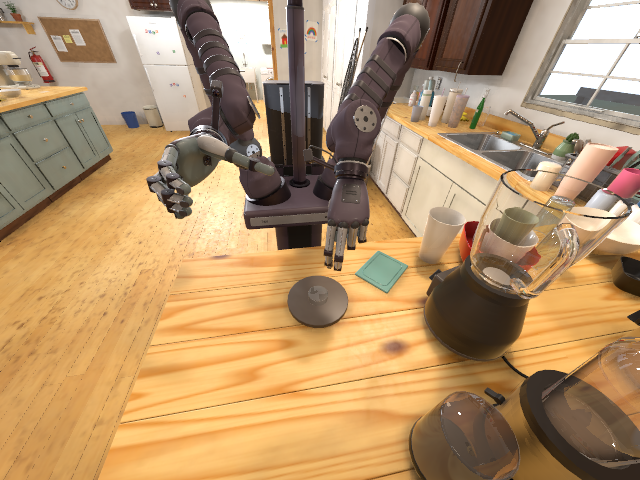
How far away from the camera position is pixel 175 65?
4099mm

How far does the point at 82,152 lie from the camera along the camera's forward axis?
2943 mm

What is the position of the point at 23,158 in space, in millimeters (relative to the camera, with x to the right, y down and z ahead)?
(-2783, -765, 2242)

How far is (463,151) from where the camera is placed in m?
1.495

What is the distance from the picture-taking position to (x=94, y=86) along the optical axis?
4.584m

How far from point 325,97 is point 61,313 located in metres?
4.975

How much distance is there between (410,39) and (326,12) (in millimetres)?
5102

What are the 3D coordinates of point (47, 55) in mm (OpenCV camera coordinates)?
(-4815, -3260, 4219)

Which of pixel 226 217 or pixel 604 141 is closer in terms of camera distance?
pixel 604 141

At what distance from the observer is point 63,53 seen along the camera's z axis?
4.228 metres

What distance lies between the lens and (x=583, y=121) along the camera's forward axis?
1.397 meters

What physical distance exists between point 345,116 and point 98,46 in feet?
20.994

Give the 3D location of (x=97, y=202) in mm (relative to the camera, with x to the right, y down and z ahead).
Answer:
(-2444, -412, 2623)

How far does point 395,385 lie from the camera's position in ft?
1.458

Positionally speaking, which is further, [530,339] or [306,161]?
[530,339]

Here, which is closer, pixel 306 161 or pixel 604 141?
pixel 306 161

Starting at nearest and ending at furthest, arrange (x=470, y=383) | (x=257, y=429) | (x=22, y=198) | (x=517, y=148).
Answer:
1. (x=257, y=429)
2. (x=470, y=383)
3. (x=517, y=148)
4. (x=22, y=198)

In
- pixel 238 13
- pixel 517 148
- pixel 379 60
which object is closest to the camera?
pixel 379 60

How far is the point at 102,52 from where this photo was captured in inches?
169.44

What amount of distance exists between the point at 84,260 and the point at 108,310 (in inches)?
26.92

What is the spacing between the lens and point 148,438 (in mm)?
375

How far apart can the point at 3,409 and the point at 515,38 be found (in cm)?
374.8

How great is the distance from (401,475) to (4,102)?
392.0cm
